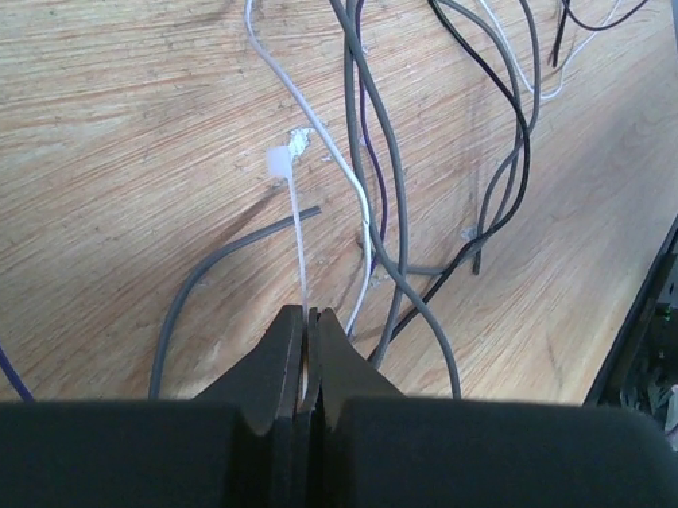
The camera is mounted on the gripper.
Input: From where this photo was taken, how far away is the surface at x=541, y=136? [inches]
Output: 13in, roughly.
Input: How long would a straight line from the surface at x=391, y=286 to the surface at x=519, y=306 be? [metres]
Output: About 0.12m.
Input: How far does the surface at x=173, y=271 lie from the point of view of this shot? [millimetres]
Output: The surface at x=173, y=271 sits about 145mm away.
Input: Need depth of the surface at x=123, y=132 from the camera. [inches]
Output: Somewhere near 5in.
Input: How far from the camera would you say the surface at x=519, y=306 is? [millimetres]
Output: About 299mm from the camera.
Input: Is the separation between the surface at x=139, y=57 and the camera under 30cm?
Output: Yes
